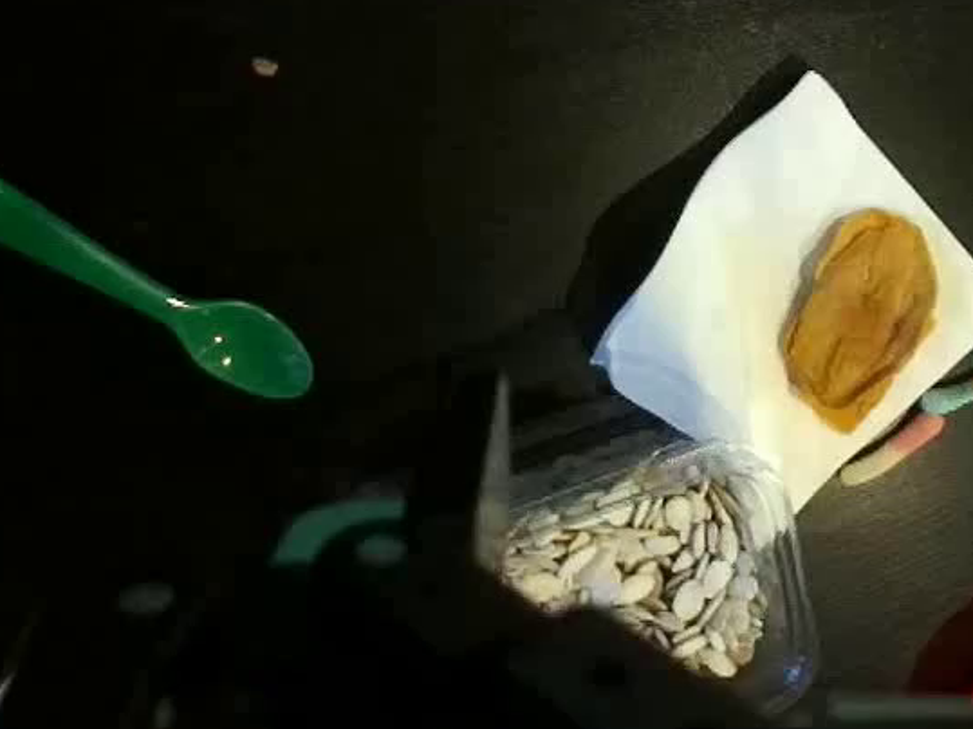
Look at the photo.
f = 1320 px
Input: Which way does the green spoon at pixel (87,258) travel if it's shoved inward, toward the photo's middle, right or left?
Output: right
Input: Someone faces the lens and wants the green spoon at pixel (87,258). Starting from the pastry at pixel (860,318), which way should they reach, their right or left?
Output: right
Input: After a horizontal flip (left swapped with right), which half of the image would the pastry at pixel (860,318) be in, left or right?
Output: left
